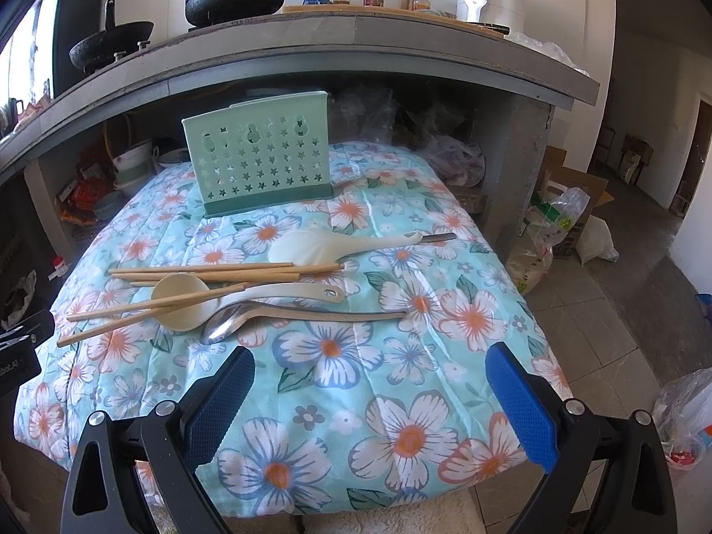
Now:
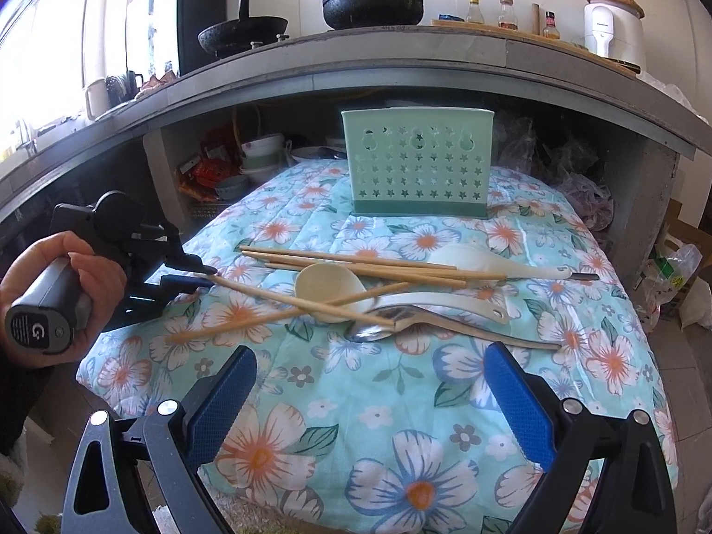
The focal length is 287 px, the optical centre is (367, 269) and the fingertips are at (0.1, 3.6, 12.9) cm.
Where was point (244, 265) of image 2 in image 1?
[113, 290]
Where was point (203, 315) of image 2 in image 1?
[86, 346]
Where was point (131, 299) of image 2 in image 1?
[31, 346]
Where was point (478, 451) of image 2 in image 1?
[323, 428]
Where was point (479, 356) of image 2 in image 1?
[317, 338]
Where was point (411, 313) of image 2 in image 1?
[246, 309]
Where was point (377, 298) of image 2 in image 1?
[220, 299]
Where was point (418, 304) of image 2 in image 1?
[254, 299]
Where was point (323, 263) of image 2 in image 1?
[174, 274]
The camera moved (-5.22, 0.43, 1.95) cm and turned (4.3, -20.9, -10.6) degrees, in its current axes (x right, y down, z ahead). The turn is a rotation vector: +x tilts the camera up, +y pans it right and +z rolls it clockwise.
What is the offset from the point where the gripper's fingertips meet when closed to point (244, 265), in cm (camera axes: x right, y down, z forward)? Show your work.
In image 1: (113, 290)
Lens distortion: too large to triangulate
Depth by eye ≈ 28.3 cm
Right of the camera ≈ -13.0 cm
Down from the camera ≈ -0.4 cm
From the fingertips = (right, down, depth) − fingertips = (-13.0, -0.4, 28.3) − (0.1, 3.6, 12.9) = (-13.1, -4.0, 15.4) cm
Would closing now pinch that exact spot? no
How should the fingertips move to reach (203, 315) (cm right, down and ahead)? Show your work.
In image 1: (86, 346)
Lens distortion: too large to triangulate
Depth by eye ≈ 22.1 cm
Right of the camera ≈ -14.5 cm
Down from the camera ≈ 4.0 cm
From the fingertips = (right, down, depth) − fingertips = (-14.5, 4.0, 22.1) − (0.1, 3.6, 12.9) = (-14.6, 0.4, 9.2) cm
Would closing now pinch that exact spot? no
